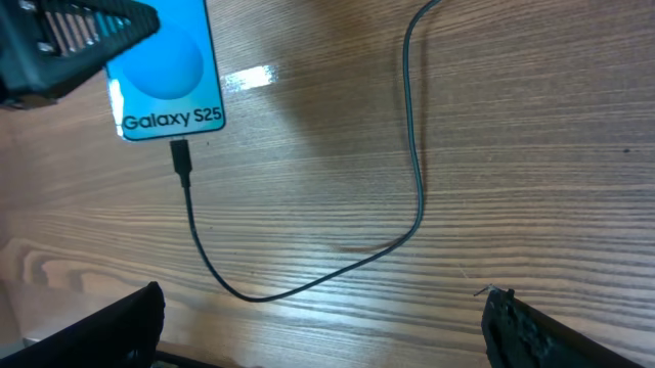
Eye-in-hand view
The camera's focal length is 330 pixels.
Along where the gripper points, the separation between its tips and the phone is 15cm.
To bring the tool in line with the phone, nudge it left.
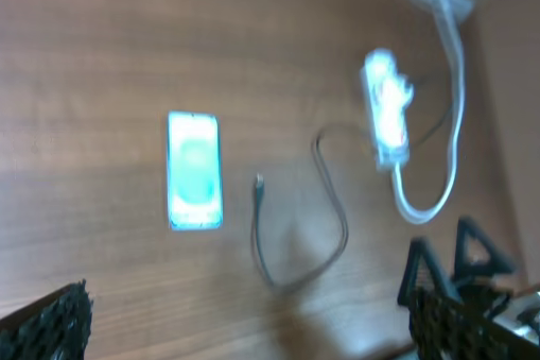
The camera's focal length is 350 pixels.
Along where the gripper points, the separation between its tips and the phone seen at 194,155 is 36cm.
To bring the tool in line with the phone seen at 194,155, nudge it left.
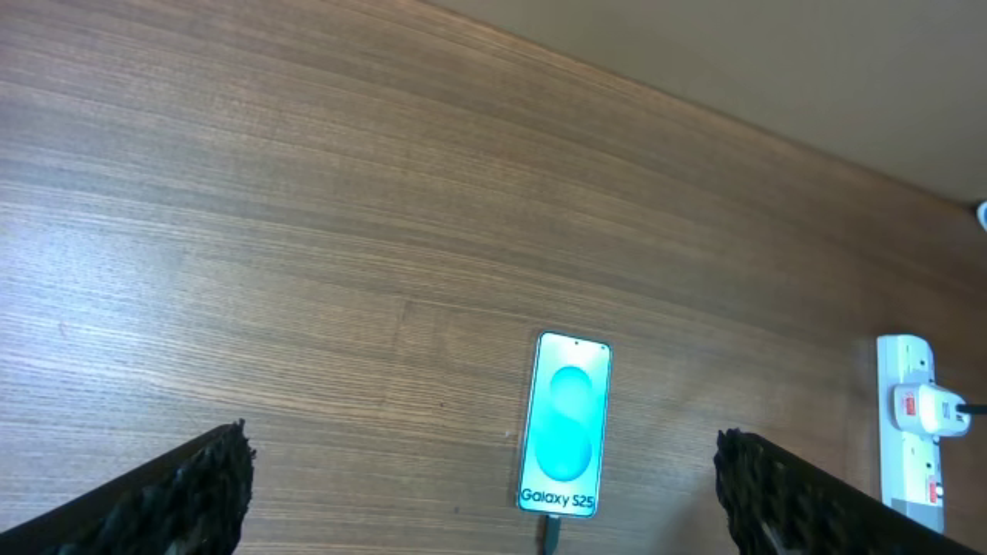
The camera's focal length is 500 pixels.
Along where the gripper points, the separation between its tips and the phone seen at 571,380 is 28cm.
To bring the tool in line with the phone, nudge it right.
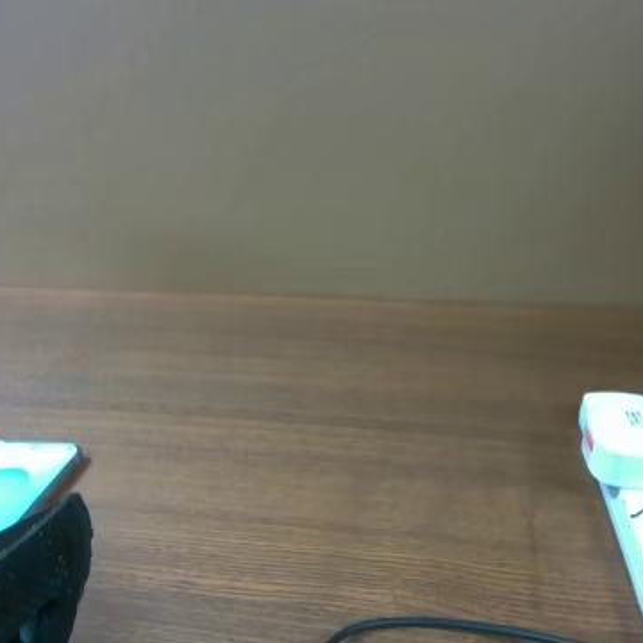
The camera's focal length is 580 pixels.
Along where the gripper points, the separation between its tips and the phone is 22cm.
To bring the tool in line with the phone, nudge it left.
